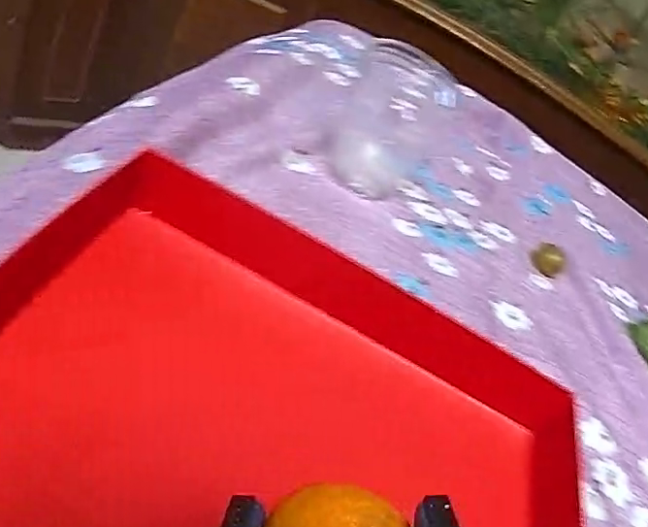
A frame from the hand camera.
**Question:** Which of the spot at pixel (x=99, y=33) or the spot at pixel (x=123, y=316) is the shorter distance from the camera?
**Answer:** the spot at pixel (x=123, y=316)

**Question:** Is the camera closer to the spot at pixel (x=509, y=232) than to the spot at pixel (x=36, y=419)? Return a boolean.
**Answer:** false

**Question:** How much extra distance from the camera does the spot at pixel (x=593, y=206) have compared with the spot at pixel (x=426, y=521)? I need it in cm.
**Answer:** 51.2 cm

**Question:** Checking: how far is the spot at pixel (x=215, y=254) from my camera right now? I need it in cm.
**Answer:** 27.4 cm

